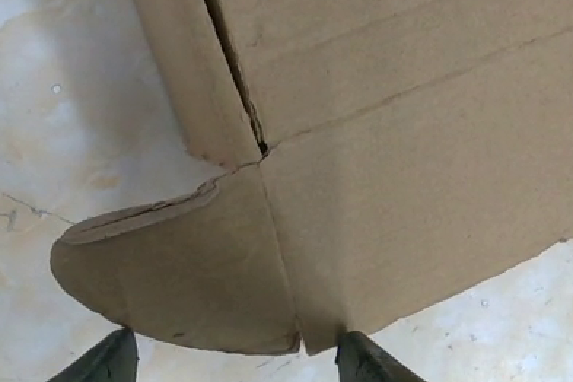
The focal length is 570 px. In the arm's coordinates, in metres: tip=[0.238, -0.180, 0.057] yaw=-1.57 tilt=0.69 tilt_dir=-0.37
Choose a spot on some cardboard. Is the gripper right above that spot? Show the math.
Cardboard: at (435, 101)
Where the gripper would land: (244, 346)
Gap right in the image: about 0.045 m
Gap up in the image: about 0.061 m
Image right, in the arm's axes = (cos(yaw), sin(yaw)) = (cos(-1.57), sin(-1.57)) = (0.001, -1.000)
Image up, in the arm's axes = (-sin(yaw), cos(yaw)) = (1.000, 0.001)
Move = gap right * image right + gap up * image up = 0.045 * (0.001, -1.000) + 0.061 * (1.000, 0.001) = (0.061, -0.045) m
New position = tip + move = (0.238, -0.180) + (0.061, -0.045) = (0.299, -0.225) m
Distance to move = sqrt(0.061^2 + (-0.045)^2) = 0.076 m
Lined up (within 0.02 m)? 0.076 >= 0.02, so no
